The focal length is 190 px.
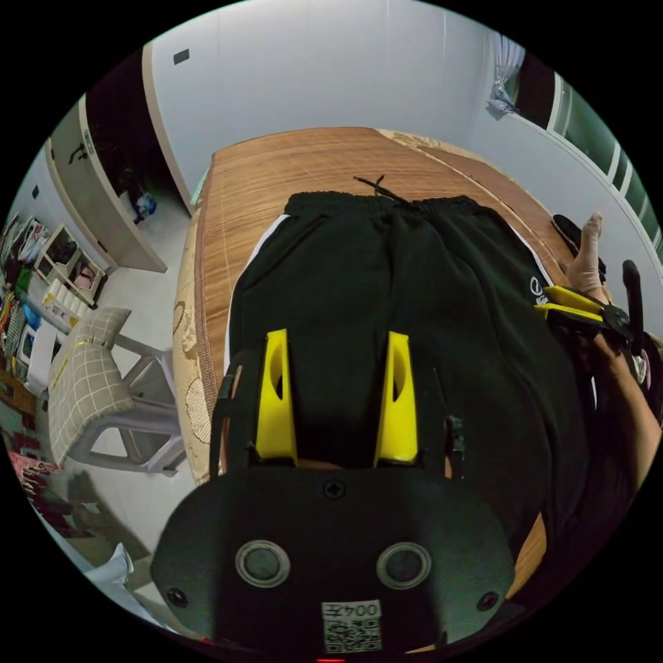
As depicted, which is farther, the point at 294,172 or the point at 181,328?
the point at 294,172

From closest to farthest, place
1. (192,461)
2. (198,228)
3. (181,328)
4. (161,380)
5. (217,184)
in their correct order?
(192,461) → (181,328) → (198,228) → (217,184) → (161,380)

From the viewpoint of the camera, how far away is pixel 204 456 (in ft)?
0.53

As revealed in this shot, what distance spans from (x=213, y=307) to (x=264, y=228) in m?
0.17

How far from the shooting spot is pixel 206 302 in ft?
0.75

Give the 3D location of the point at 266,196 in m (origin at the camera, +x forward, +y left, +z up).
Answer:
(0.344, 0.146, 0.305)

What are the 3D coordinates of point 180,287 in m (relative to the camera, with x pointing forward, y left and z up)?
(0.257, 0.254, 0.082)

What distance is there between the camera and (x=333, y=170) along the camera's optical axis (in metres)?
0.42

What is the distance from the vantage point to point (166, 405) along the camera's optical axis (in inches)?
19.70

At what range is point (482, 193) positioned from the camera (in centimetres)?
45.4

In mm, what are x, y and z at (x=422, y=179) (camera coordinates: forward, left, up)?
(430, -261, 468)

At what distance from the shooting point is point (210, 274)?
0.25 metres

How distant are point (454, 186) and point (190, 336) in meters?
0.77

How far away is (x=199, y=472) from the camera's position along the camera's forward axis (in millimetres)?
159

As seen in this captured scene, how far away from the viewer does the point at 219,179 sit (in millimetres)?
418

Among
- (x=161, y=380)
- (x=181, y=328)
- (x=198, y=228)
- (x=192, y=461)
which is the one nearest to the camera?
(x=192, y=461)

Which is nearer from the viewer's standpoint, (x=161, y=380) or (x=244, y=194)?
(x=244, y=194)

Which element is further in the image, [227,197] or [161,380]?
[161,380]

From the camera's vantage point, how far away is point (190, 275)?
0.26m

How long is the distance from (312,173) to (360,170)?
0.14 metres

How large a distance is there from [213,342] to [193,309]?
0.239 ft

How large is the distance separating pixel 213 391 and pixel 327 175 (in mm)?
538

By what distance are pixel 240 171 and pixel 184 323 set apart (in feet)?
1.80
